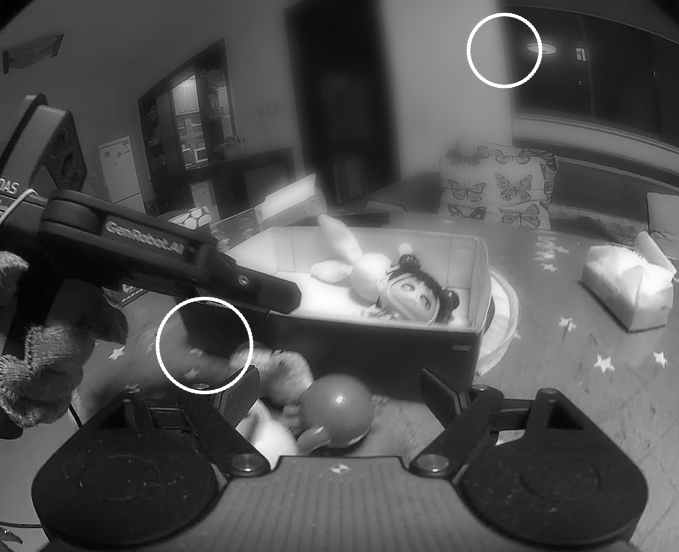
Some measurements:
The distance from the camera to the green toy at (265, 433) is 17cm.
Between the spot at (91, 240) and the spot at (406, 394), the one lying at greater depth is the spot at (406, 394).
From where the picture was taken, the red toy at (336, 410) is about 18cm away.
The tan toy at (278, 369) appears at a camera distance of 22cm.
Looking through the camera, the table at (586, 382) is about 21cm away.
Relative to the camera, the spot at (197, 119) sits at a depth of 370cm.
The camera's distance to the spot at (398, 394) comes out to 23cm.
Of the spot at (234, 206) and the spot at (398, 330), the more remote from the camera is the spot at (234, 206).
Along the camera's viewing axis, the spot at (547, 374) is 23cm out.
